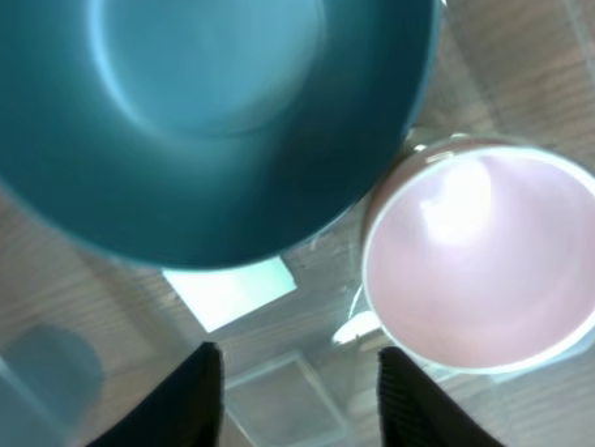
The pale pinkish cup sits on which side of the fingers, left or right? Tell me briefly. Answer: Right, no doubt.
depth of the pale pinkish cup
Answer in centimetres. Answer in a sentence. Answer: It's about 15.8 centimeters away.
